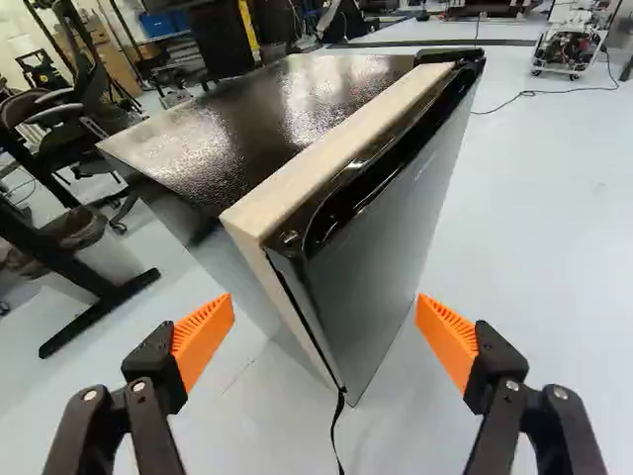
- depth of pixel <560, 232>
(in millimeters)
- approximately 1107mm
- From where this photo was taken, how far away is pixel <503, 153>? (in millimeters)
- approximately 1583mm
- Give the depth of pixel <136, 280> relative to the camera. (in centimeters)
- approximately 113.1cm
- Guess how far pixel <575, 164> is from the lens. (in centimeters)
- approximately 141.8cm
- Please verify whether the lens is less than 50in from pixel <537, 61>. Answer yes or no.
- no
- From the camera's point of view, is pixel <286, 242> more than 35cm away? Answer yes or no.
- no
